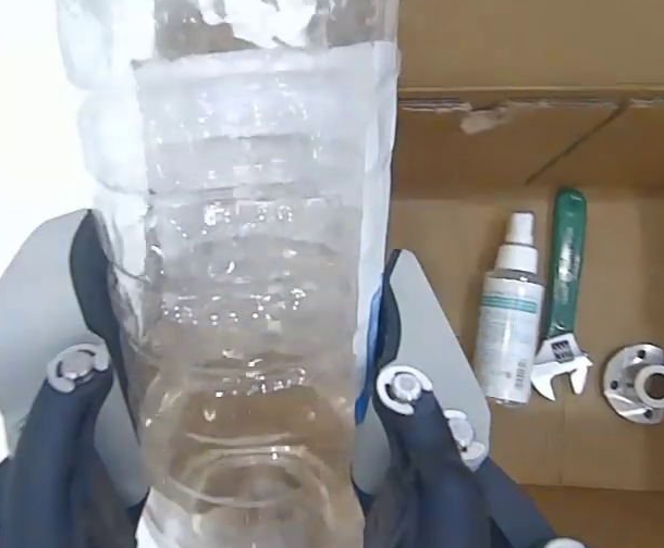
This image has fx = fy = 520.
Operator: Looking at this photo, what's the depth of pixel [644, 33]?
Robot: 23.4 centimeters.
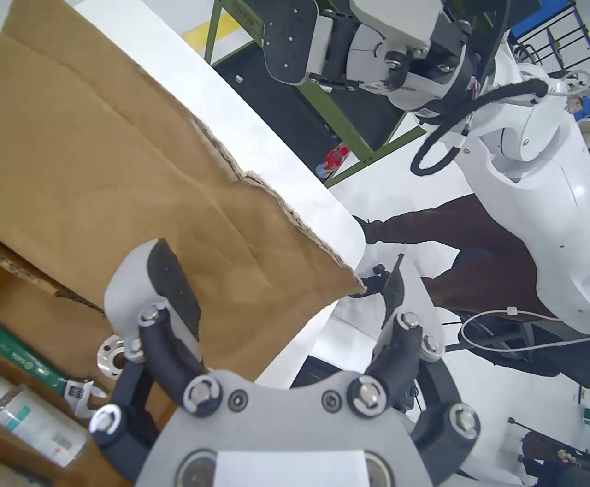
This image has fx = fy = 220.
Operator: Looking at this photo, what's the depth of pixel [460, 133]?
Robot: 16.7 centimeters.
